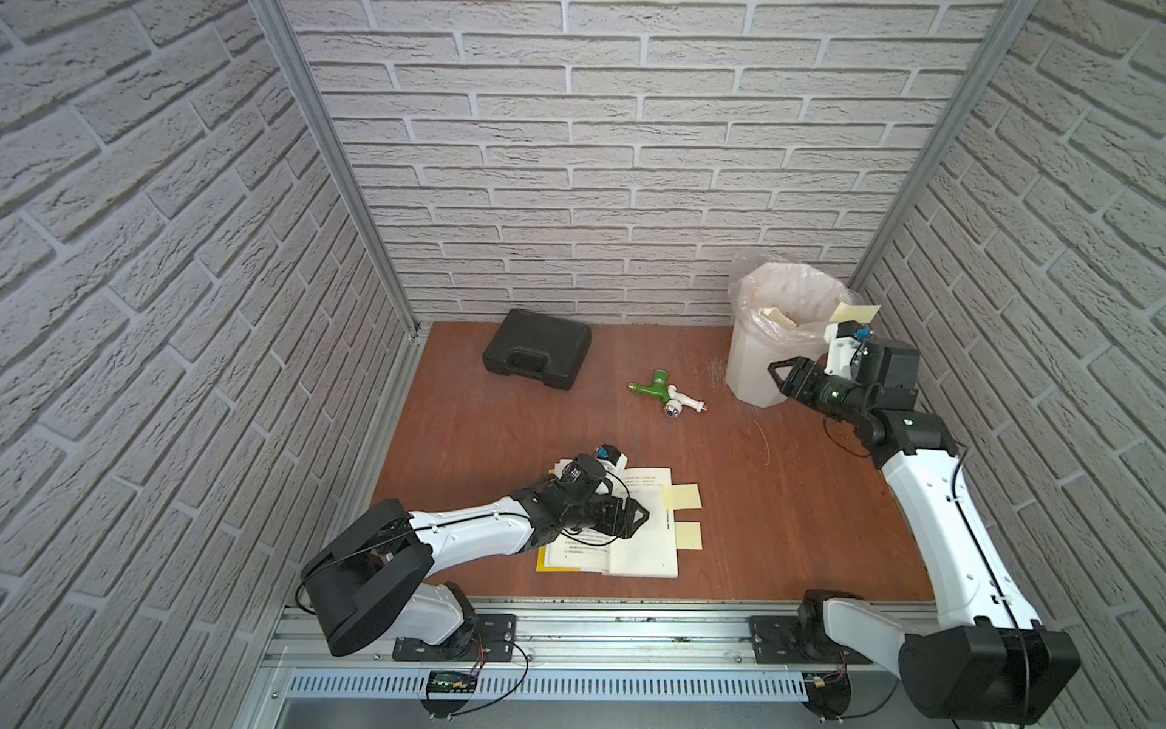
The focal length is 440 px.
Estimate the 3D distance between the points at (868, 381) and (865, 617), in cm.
30.7
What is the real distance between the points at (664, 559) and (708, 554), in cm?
9.3
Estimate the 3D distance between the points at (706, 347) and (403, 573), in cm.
94.6
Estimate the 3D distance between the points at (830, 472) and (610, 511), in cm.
52.8
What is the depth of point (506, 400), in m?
1.076
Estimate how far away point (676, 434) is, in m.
1.019
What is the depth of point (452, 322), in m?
1.254
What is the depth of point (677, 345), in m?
1.184
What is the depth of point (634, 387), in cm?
107.2
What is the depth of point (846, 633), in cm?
60.4
